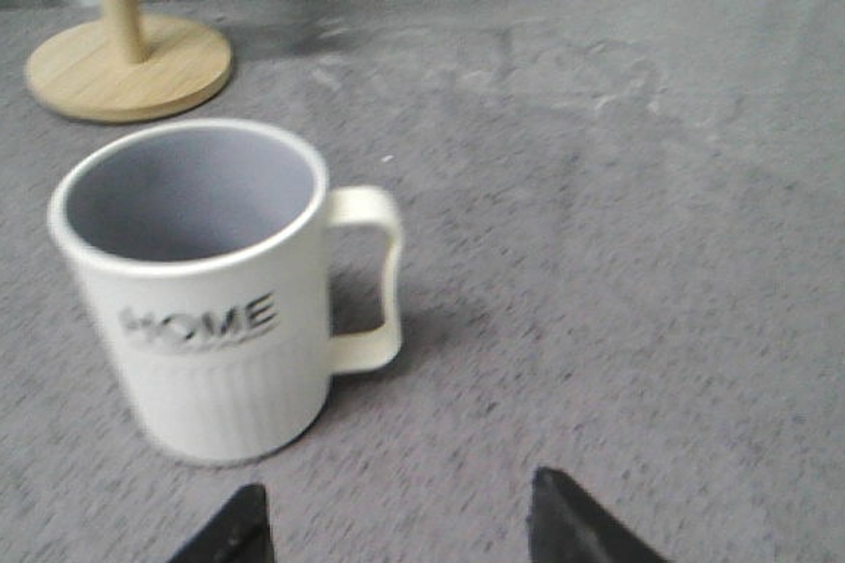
Do you know how wide the cup is? A rough figure will do. Reply in plain English.

Side to side, the width of the cup is about 102 millimeters.

How far off is the cup from whoever took this picture? A rough figure will do. Reply in plain English.

The camera sees the cup at a depth of 263 millimeters.

